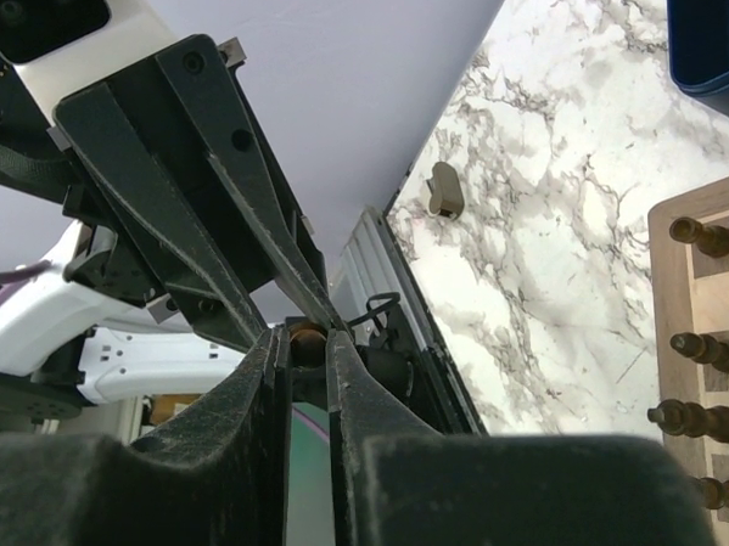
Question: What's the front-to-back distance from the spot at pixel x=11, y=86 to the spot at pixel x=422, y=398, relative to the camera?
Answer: Roughly 309mm.

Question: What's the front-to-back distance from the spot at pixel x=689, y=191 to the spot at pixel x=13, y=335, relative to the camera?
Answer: Roughly 79mm.

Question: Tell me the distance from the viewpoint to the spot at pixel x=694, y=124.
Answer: Roughly 350mm.

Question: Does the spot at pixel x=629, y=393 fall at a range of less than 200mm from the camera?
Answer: Nope.

